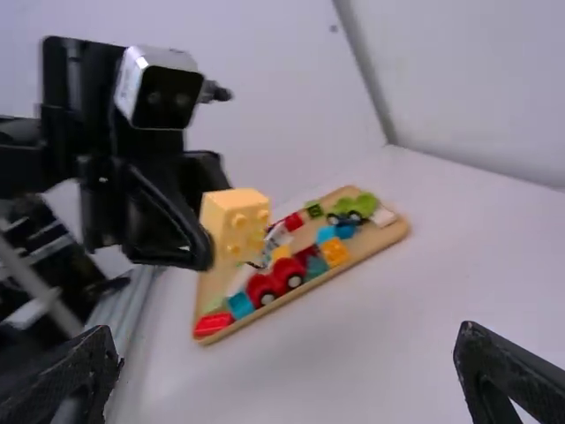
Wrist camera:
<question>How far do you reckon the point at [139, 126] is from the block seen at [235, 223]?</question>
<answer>9.0 cm.</answer>
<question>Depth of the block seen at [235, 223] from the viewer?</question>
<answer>18.1 cm.</answer>
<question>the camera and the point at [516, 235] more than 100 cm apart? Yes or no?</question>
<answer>No.</answer>
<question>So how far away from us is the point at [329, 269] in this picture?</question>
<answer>51.1 cm.</answer>
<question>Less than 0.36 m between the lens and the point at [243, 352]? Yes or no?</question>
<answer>No.</answer>
